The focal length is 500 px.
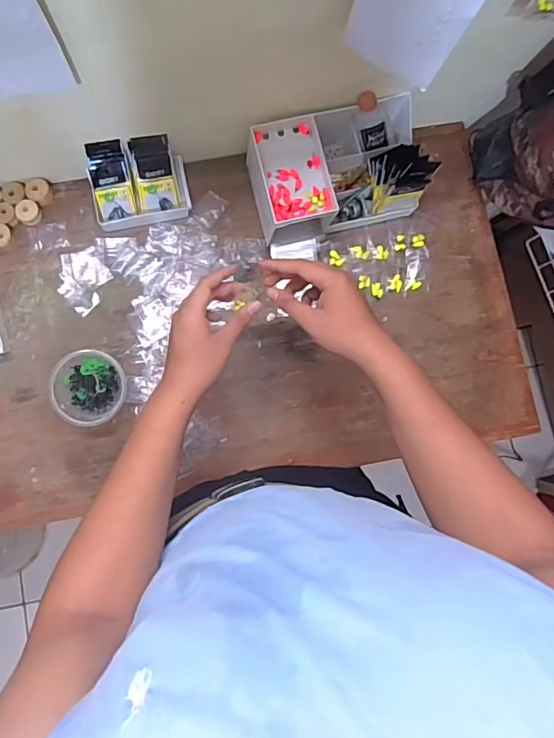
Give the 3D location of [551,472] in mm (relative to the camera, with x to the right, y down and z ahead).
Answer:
(775, 287, 1568)

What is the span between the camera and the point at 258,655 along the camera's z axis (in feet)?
0.852

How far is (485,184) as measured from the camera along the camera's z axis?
79.3 cm

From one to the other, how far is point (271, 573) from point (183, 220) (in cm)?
54.8

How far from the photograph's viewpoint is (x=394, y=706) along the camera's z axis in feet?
0.752

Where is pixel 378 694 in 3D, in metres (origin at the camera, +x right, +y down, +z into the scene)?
(0.042, 0.141, 0.235)

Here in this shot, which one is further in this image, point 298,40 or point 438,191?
point 438,191

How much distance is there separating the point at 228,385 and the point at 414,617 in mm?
488

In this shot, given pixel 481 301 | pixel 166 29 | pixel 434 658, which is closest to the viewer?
pixel 434 658

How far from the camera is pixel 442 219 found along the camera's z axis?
78.7cm

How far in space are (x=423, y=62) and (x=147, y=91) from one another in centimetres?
32.9

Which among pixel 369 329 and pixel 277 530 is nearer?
pixel 277 530

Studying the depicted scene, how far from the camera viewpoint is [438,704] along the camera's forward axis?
0.229 metres

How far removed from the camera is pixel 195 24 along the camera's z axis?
0.526 meters

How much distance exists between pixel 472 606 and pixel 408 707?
2.66 inches

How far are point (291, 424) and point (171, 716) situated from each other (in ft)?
1.695

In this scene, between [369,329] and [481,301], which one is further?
[481,301]

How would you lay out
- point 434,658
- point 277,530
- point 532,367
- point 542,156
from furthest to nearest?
point 532,367 → point 542,156 → point 277,530 → point 434,658

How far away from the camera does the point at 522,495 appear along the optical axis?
470 mm

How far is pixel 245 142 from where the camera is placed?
2.312 ft

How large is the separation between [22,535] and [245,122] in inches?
41.50

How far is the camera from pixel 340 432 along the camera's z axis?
0.754m

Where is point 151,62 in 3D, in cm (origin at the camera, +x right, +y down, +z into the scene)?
(-15.3, -36.9, 55.5)
